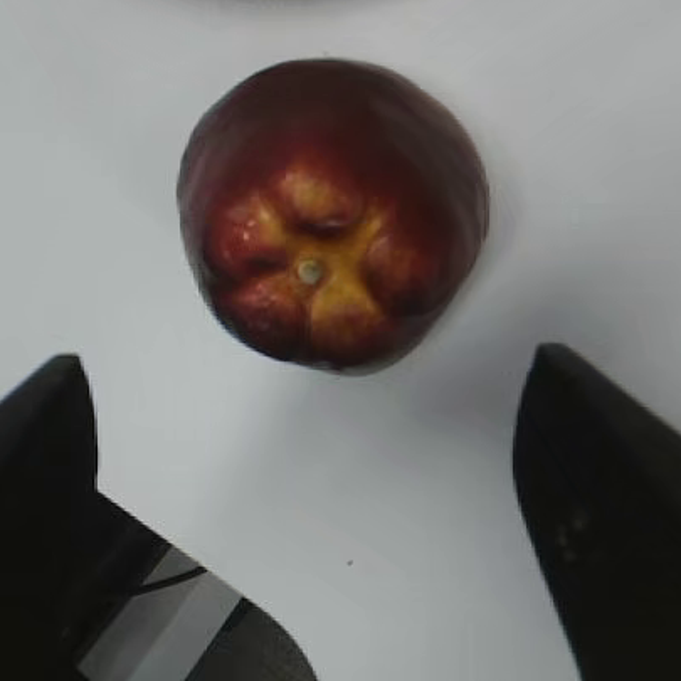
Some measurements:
sideways alignment to the apple (cm; positive means right): +0.6
Fingers up or down in cam image for the apple: up
